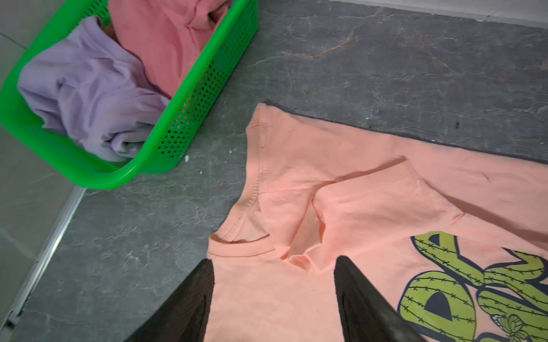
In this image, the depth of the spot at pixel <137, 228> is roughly 0.286 m.
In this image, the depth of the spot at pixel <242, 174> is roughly 0.289 m.
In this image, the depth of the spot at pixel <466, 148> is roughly 0.256 m.
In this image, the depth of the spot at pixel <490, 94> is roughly 0.272 m.
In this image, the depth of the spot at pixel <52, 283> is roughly 0.281 m.
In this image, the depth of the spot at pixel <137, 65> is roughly 0.286 m.
